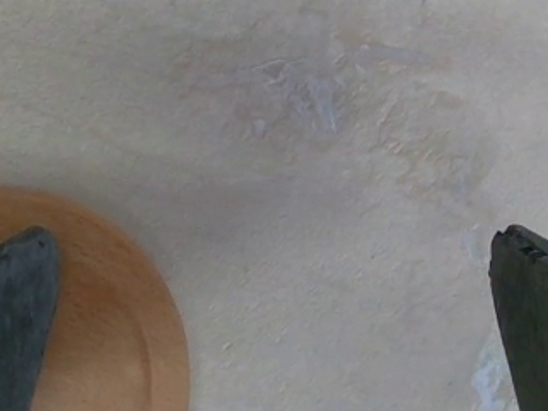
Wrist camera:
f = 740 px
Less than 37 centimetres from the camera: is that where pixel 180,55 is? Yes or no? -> Yes.
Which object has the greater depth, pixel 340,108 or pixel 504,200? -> Pixel 504,200.
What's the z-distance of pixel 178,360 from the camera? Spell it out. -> Seventeen centimetres.
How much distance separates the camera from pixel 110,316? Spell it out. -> Sixteen centimetres.
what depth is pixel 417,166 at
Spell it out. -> Twenty-one centimetres.
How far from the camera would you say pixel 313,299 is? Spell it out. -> Twenty centimetres.
